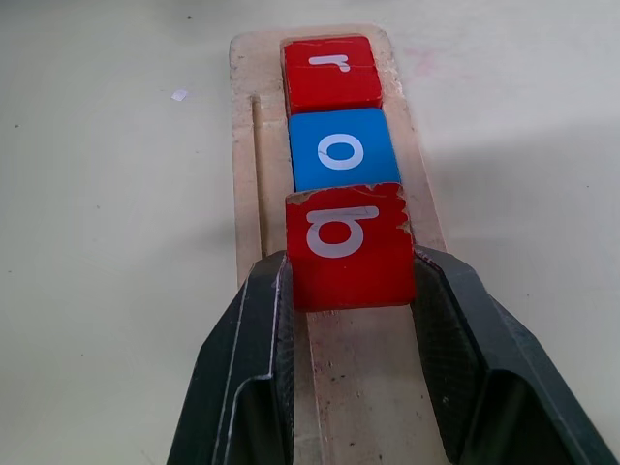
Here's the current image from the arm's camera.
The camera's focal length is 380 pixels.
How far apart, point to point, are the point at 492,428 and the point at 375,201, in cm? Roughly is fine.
5

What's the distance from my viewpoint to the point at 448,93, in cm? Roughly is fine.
13

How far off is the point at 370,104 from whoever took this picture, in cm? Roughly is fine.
12

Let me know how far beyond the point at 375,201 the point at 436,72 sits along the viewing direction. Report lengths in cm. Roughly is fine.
4

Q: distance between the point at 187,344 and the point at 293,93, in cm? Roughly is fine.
8

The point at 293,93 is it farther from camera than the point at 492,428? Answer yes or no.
yes

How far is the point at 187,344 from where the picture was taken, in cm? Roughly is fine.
10

